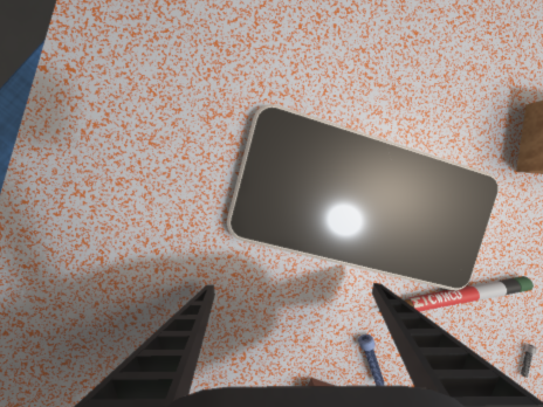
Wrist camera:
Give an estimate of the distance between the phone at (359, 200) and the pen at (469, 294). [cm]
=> Roughly 9.5 centimeters
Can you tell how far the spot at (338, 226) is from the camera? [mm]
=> Roughly 153 millimeters
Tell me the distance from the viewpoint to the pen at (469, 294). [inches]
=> Roughly 6.6 inches
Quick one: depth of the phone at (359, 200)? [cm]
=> Roughly 15.4 centimeters
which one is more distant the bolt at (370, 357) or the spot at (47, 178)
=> The bolt at (370, 357)
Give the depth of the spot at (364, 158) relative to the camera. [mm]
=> Roughly 152 millimeters
